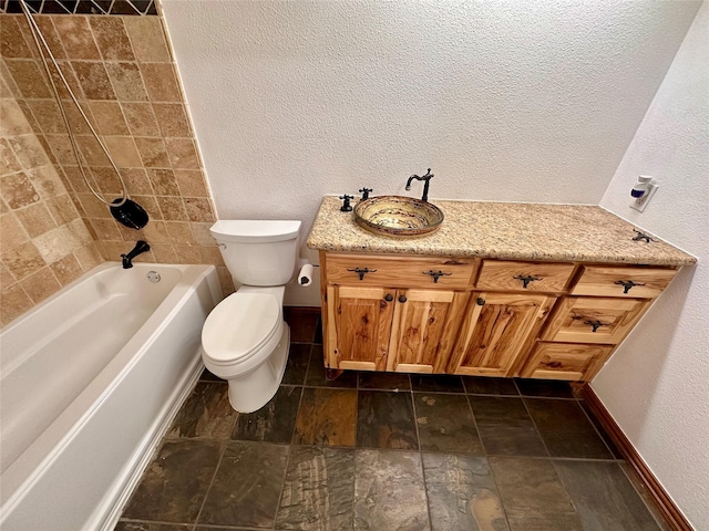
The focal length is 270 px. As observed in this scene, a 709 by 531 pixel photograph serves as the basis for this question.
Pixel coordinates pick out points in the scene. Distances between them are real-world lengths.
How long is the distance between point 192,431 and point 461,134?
5.99 ft

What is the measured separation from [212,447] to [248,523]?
342 mm

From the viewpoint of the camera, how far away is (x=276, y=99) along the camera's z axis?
1.20 meters

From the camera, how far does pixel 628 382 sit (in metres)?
1.21

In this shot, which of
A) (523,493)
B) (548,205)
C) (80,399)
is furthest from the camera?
(548,205)

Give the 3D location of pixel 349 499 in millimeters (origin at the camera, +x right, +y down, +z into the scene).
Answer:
(-19, 905, 1057)

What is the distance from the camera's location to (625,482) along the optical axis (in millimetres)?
1137

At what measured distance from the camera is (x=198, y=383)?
1.45 metres

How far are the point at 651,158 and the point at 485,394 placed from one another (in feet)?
4.21

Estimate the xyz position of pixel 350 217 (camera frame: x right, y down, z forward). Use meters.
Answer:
(-0.02, -0.22, 1.22)

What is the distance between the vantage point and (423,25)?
1.06m

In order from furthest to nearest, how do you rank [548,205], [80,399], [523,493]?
[548,205], [523,493], [80,399]

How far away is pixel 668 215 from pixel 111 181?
2.47 meters

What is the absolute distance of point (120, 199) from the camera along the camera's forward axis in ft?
4.66

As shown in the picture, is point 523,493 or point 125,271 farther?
point 125,271

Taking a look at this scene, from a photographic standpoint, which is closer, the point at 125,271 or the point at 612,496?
the point at 612,496

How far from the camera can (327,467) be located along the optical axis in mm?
1142

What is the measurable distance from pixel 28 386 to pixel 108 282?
22.1 inches

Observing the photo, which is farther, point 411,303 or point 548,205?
point 548,205

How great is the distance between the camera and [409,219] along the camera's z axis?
1.29 meters

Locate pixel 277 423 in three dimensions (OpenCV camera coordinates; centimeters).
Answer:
(-36, 74, 128)

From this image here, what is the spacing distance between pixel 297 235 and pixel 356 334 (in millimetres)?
564

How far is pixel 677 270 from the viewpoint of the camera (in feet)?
3.37
